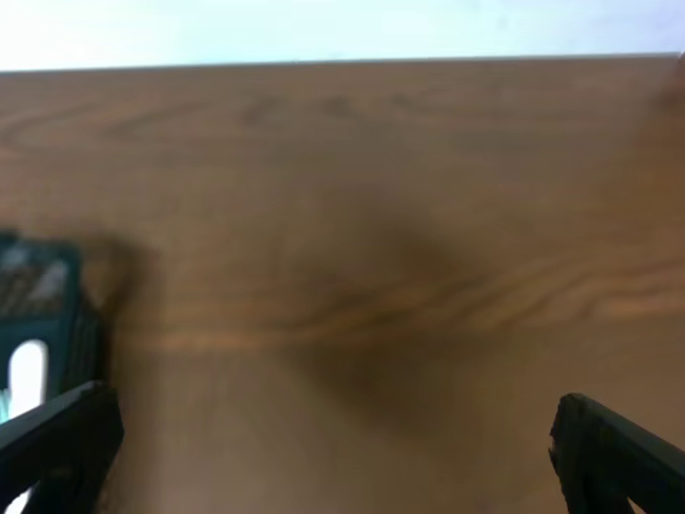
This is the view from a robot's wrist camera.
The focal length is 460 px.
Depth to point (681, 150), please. The range from the camera to point (681, 150) is 50.0 cm.
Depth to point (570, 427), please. The range from the camera to point (570, 427) is 9.0 cm.
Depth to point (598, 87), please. The range from the camera to point (598, 87) is 55.1 cm.
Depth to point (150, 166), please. The range from the camera to point (150, 166) is 44.7 cm.
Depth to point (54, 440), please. The range from the camera to point (54, 440) is 7.5 cm.
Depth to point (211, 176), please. The range from the camera to point (211, 176) is 44.4 cm.
